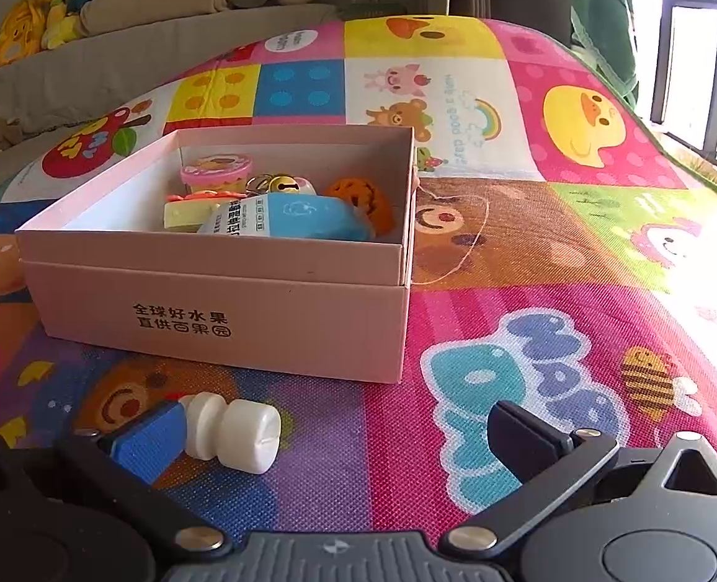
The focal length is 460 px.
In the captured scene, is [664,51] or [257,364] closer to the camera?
[257,364]

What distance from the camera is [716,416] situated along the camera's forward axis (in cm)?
17.4

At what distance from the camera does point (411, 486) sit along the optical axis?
161 mm

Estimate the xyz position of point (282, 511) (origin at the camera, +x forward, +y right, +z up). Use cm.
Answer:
(15.0, -2.6, -7.9)

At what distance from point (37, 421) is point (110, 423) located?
42 millimetres

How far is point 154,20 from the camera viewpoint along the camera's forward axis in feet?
3.47

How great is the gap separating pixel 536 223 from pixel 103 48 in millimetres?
1325

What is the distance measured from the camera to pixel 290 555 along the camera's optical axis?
0.05 metres

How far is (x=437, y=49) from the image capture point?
51.2 cm

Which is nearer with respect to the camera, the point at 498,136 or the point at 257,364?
the point at 257,364

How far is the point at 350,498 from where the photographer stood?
15.7cm

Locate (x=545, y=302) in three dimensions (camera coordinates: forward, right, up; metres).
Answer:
(0.255, 0.109, -0.006)

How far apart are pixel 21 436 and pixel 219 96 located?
1.396ft

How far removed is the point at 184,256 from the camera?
182mm

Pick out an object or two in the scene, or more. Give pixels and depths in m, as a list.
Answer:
- pink toy cup (212, 175): 0.315 m
- blue-and-white packet (281, 220): 0.244 m
- pale pink cardboard box (231, 300): 0.188 m
- bright patchwork cartoon mat (516, 220): 0.348 m

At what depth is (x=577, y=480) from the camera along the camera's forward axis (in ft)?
0.24

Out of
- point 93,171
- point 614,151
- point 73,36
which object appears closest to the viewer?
point 93,171

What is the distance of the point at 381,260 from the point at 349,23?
0.53 metres
